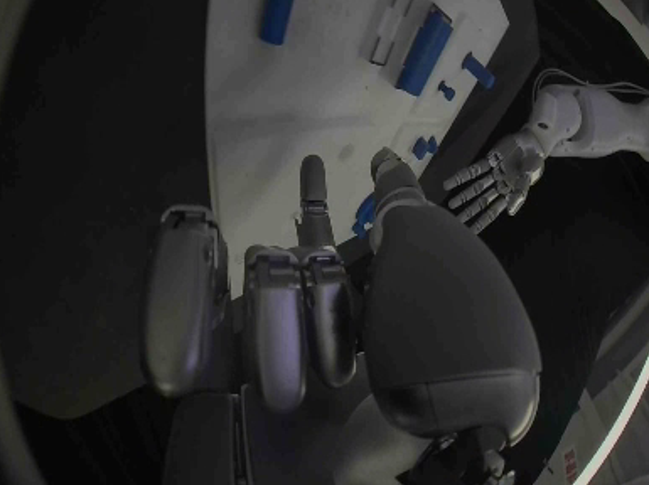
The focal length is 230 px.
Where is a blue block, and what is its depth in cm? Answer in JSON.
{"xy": [429, 44], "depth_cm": 15.7}
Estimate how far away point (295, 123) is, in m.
0.16
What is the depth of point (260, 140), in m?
0.14
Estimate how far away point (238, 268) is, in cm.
23.1
